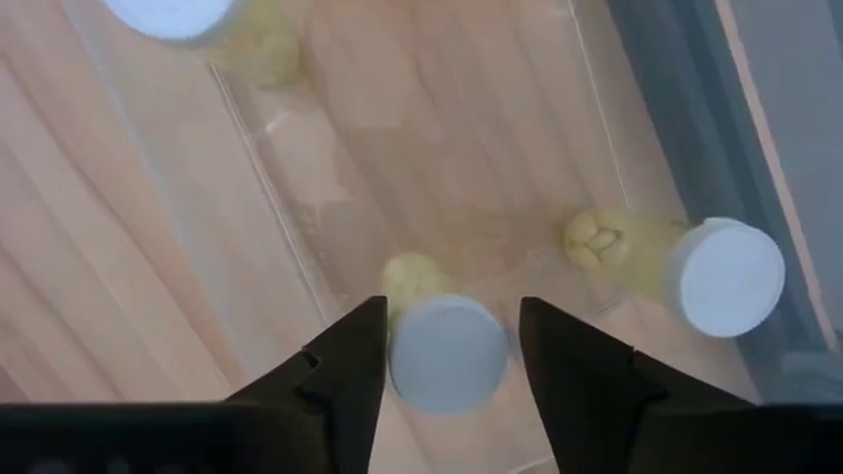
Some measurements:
From the viewpoint of the camera, is the bottle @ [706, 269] to the right or left of the round white cap @ [449, 337]?
Answer: Right
Does the width of the round white cap @ [449, 337] exceed 5 cm? Answer yes or no.
Answer: No
